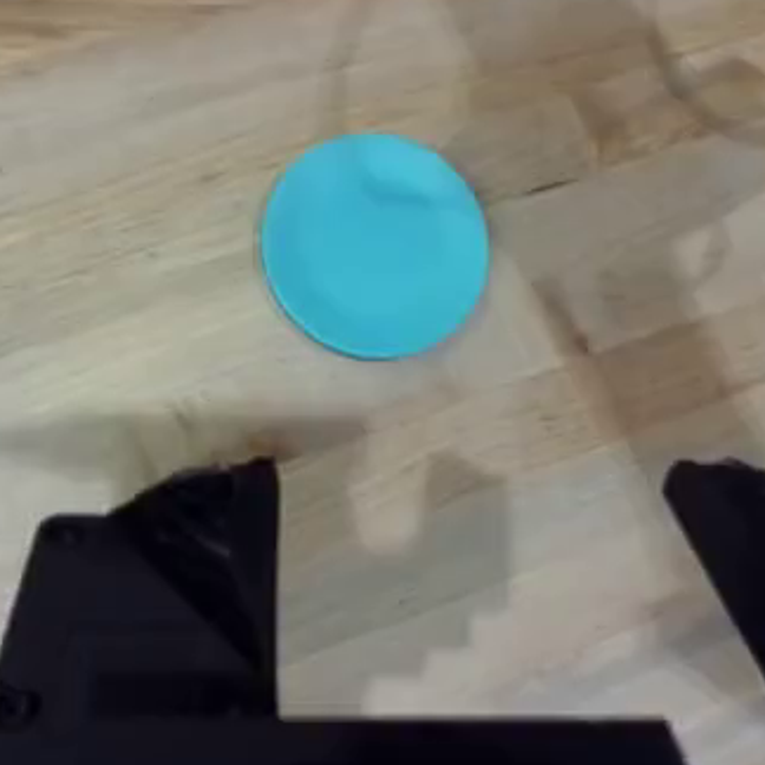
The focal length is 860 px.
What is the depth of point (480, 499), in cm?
42.9
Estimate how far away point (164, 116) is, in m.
0.43
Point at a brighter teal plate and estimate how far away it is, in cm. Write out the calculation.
Pixel: (371, 232)
Endpoints: (260, 246), (487, 246)
Apparent span = 487 − 260 = 227 px
Actual span ≈ 11.5 cm
Depth = focal length × actual span ÷ apparent span = 860 × 11.5 ÷ 227 = 43.6 cm
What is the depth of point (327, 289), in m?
0.43
